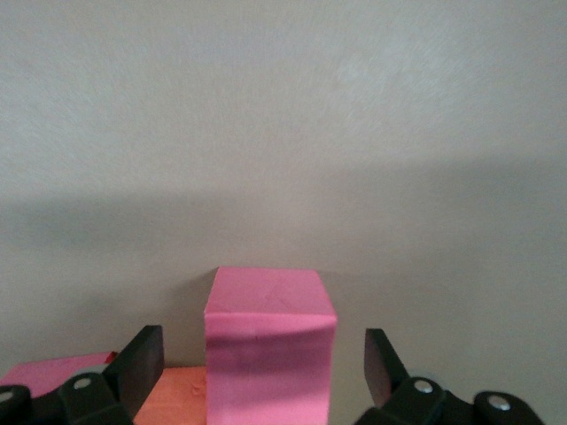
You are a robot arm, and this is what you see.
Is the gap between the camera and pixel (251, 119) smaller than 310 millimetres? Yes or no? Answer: yes
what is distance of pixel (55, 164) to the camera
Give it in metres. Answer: 0.184
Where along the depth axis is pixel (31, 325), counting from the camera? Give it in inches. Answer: 8.0
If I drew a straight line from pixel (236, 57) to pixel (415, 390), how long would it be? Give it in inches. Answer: 6.6
